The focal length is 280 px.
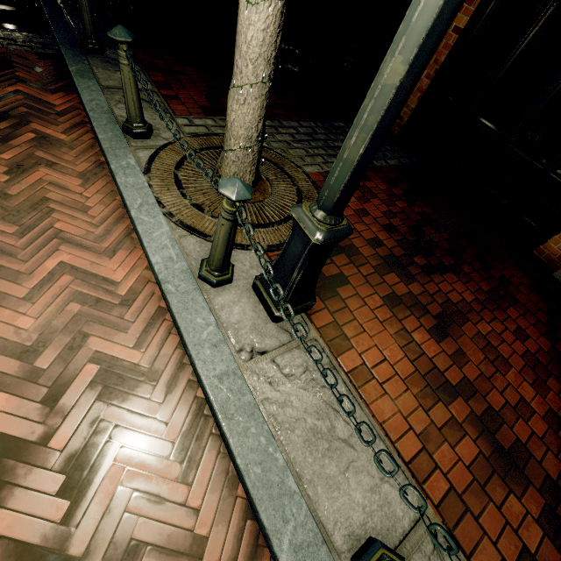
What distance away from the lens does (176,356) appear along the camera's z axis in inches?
74.3

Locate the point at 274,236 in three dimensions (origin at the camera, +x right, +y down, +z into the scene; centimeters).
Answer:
(-5, -42, 263)

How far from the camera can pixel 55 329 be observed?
178 cm

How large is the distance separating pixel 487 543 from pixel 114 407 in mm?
2332

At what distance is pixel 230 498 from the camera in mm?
1529

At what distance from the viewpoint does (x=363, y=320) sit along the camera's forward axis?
237cm

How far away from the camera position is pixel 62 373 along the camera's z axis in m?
1.65

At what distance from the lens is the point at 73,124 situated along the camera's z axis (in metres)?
2.99

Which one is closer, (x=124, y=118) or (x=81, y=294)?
(x=81, y=294)

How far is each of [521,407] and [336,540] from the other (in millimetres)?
1944

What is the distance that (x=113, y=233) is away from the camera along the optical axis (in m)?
2.32

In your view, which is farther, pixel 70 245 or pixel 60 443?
pixel 70 245

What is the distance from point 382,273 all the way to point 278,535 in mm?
2212

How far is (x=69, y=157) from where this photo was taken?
269cm

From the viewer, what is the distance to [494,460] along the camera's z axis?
1978 mm

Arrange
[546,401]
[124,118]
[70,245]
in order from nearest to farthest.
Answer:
[70,245] < [546,401] < [124,118]

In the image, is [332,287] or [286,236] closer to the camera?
[332,287]

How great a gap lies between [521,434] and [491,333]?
2.99 ft

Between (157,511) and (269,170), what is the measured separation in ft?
10.2

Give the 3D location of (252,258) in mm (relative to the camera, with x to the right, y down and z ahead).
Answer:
(-244, -192, 2404)

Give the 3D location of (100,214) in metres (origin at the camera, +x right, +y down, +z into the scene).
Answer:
(-1.54, -0.57, 2.40)

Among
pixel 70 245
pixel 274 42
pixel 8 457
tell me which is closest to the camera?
pixel 8 457

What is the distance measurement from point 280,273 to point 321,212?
561 mm
